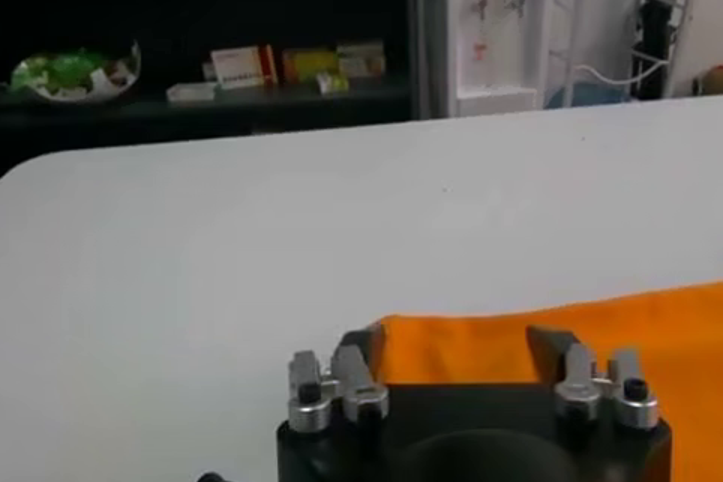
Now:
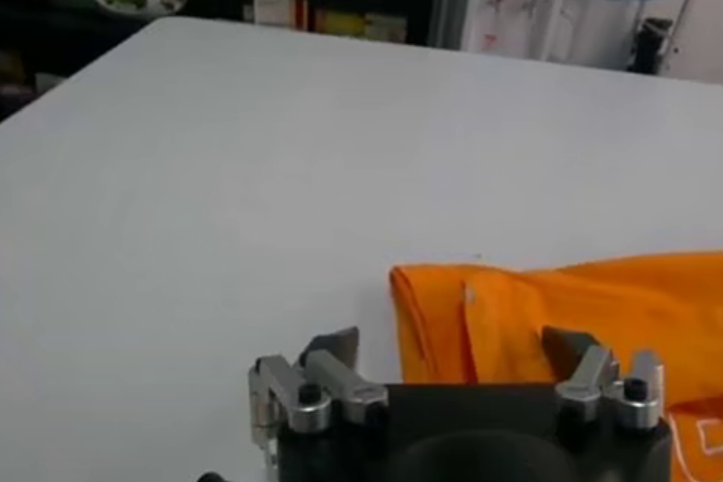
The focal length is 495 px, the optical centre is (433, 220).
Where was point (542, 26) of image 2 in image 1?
[536, 23]
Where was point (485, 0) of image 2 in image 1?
[467, 8]
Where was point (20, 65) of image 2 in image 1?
out of view
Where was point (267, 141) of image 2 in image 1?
[134, 449]
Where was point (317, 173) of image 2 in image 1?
out of view
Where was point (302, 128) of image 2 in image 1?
[206, 383]
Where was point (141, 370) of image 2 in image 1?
out of view
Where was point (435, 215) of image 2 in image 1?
out of view
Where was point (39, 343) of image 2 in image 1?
out of view
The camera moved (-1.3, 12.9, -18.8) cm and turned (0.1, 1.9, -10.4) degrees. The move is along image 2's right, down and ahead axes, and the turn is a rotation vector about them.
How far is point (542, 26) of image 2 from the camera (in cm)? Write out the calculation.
Match in image 1: (536, 23)
Lens distortion: small
Corrected for the turn = (536, 23) rotated by (-0.1, -1.9, 10.4) degrees = (552, 46)
Shift in y = 46 − 26 = 20 px
Pixels from centre = 46 − 220 = -174 px
Depth = (focal length × move down − pixels from centre × move ahead) / shift = (495 × 12.9 − (-174) × (-18.8)) / 20 = (6385.5 − 3271.2) / 20 = 3114.3 / 20 = 155.7 cm
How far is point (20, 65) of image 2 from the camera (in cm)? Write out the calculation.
Match in image 1: out of view, so can't triangulate
Estimated depth ≈ 175.2 cm
